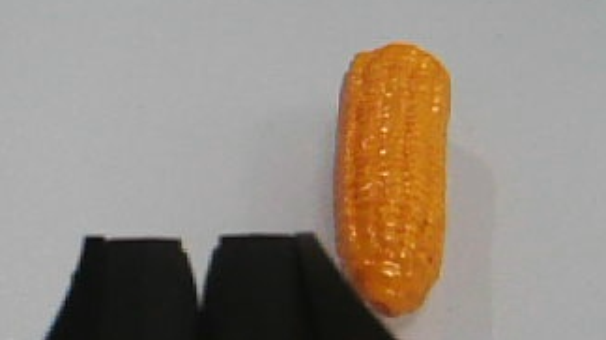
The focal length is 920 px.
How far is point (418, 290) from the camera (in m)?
0.309
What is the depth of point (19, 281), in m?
0.363
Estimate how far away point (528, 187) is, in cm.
37.5
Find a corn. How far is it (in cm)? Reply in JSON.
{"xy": [393, 107], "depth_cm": 36.4}
